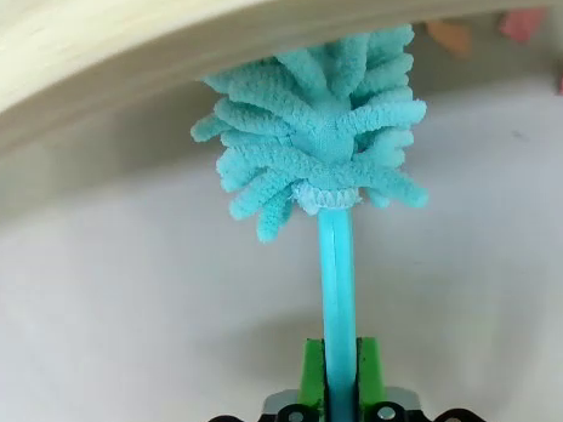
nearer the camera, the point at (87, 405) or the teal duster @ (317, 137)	the teal duster @ (317, 137)
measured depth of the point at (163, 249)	21 centimeters
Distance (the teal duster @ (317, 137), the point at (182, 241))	12 centimeters
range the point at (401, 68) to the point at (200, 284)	14 centimeters
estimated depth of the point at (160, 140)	21 centimeters
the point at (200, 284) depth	21 centimeters
